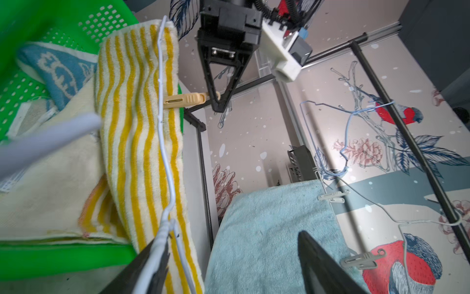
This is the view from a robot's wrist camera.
Q: Estimate the sideways and vertical offset of the tan clothespin located at (182, 100) from the gripper's line of sight. Answer in cm. Number only. Use signs: + is right and down.
A: (-6.9, -4.1)
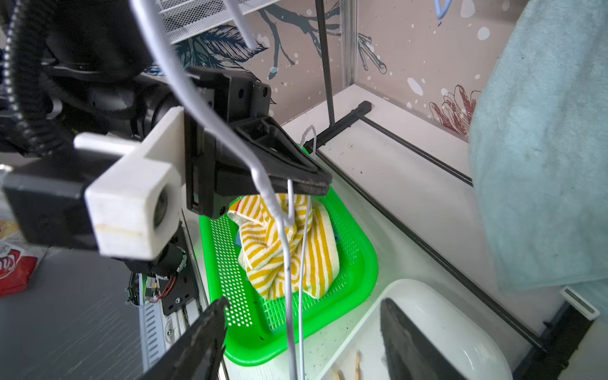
Q: Estimate the sideways and vertical offset of the teal towel located at (539, 127) from the gripper's line of sight. Answer in cm. Number only. Use signs: + is right and down.
A: (29.3, -3.2)
